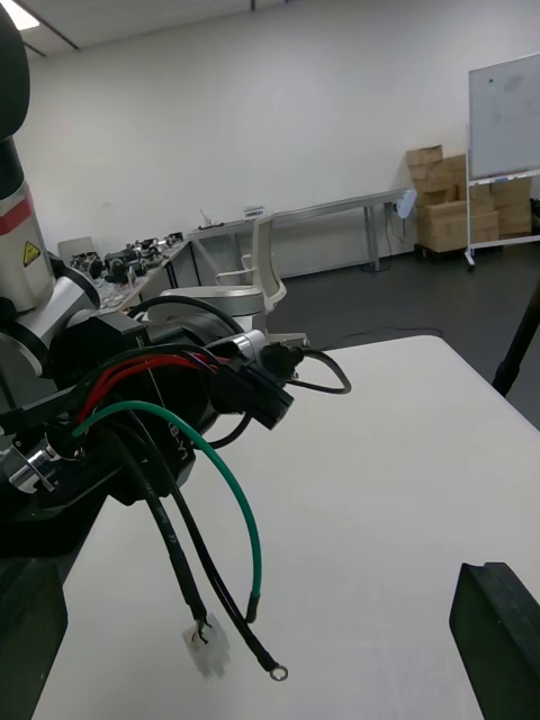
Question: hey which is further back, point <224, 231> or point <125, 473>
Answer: point <224, 231>

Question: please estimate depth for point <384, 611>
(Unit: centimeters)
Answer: 47.5

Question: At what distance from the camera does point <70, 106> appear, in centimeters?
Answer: 441.2

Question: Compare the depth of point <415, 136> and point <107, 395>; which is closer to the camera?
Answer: point <107, 395>

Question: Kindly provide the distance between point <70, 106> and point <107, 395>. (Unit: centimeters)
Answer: 525.6

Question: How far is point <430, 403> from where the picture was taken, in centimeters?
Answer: 84.8

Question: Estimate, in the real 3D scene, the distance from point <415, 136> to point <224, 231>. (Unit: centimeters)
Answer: 219.6

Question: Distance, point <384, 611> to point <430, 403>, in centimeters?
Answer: 46.0

